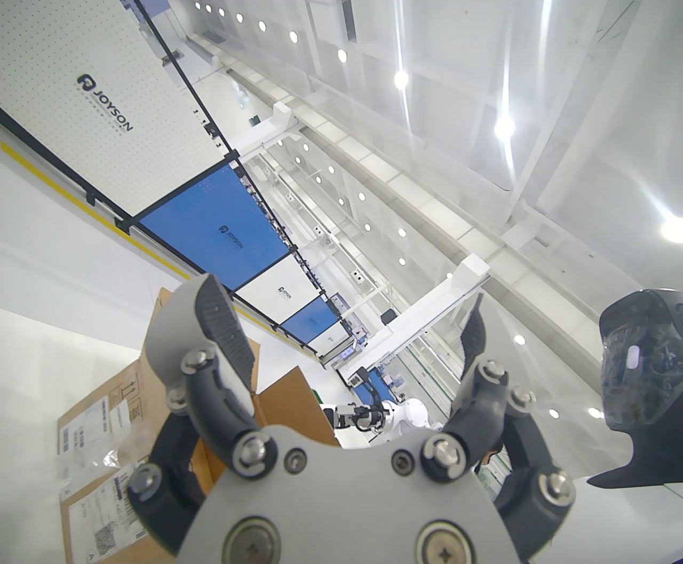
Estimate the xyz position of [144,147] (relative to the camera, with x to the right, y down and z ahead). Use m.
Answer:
(-1.498, -0.984, 1.774)

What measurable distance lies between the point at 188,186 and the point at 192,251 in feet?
2.24

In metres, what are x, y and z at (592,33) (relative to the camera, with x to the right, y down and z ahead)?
(2.929, -2.993, 2.548)

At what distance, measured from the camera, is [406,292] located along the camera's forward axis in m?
7.54

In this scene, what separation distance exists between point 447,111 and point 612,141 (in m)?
2.71

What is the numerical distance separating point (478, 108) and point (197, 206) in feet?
15.52

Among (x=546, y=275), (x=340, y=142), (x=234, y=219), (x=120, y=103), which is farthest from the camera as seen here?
(x=340, y=142)

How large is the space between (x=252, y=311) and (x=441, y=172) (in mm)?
4885

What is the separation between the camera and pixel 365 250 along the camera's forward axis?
26.708 feet

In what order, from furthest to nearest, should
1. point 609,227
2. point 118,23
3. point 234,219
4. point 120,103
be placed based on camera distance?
point 609,227, point 234,219, point 120,103, point 118,23

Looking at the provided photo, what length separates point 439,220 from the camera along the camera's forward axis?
5.72 meters

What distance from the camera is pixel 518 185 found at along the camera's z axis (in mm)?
4359

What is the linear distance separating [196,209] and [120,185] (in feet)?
1.86

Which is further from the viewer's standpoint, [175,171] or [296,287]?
[296,287]

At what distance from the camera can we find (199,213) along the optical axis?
2.33 m

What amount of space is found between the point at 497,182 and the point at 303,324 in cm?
452.0

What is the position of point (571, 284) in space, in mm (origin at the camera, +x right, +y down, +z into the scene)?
(4182, 45, 4602)

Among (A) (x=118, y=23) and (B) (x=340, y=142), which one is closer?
(A) (x=118, y=23)

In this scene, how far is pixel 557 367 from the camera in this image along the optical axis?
5.02 meters

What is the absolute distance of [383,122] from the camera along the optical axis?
236.27 inches

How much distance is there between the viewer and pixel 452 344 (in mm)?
7034

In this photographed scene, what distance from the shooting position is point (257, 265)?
122.06 inches

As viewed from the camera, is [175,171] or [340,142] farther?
[340,142]
